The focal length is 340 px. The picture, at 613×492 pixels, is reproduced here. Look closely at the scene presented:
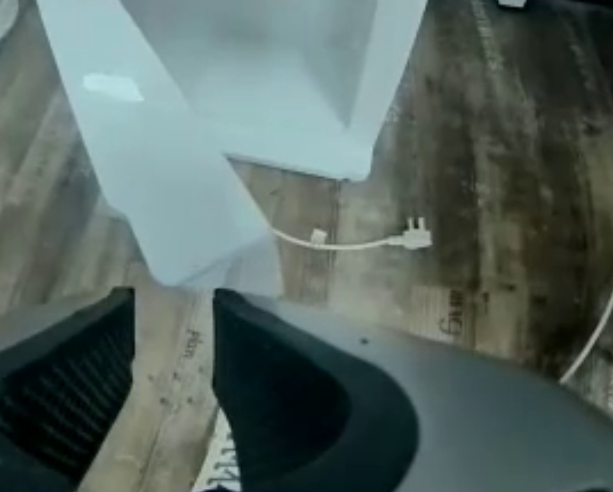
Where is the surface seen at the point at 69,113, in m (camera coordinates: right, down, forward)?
(-0.449, -0.238, 0.525)

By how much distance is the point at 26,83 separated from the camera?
0.537 meters

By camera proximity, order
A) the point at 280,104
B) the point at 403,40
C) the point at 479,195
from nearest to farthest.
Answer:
the point at 403,40
the point at 280,104
the point at 479,195

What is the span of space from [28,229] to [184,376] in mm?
365

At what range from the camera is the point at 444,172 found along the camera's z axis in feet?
1.715

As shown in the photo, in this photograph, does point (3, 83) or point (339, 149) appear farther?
point (3, 83)

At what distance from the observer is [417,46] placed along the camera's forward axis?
1.843 ft

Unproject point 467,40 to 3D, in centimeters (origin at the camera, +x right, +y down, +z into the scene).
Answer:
(31.4, -33.2, 56.7)

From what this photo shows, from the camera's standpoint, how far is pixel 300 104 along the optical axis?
1.525ft

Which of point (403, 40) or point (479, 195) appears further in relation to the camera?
point (479, 195)

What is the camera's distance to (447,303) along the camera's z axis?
0.491 m

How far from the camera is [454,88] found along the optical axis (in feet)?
1.801

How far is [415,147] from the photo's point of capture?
528mm

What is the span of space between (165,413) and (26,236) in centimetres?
37.1

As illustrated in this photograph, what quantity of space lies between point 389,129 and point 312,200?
0.164 m

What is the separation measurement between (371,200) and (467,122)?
20.4cm

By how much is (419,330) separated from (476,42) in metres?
0.480

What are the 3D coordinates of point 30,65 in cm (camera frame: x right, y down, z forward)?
(-62.7, -39.4, 54.8)

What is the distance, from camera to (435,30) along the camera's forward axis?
56.9 centimetres

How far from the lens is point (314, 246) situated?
498mm

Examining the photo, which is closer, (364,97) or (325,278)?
(364,97)

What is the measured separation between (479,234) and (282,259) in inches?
10.70

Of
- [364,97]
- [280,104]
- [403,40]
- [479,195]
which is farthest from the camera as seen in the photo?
[479,195]
